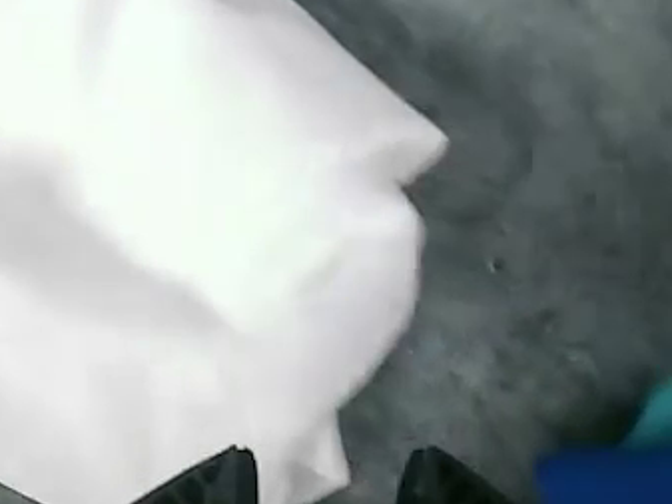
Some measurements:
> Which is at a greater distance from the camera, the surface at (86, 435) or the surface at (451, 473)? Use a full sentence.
Of the surface at (86, 435) and the surface at (451, 473), the more remote from the camera is the surface at (86, 435).
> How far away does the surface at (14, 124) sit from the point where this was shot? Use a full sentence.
Judging by eye, the surface at (14, 124) is 7.0 inches from the camera.
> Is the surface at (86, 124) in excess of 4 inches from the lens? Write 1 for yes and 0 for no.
1
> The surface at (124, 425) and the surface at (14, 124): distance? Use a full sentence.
The surface at (124, 425) and the surface at (14, 124) sit about 2.7 inches from each other.
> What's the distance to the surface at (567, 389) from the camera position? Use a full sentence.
The distance from the camera to the surface at (567, 389) is 8.0 inches.
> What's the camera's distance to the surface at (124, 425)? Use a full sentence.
In camera coordinates, the surface at (124, 425) has a depth of 7.7 inches.
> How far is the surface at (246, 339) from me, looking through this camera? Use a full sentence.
The surface at (246, 339) lies at roughly 7.6 inches from the camera.
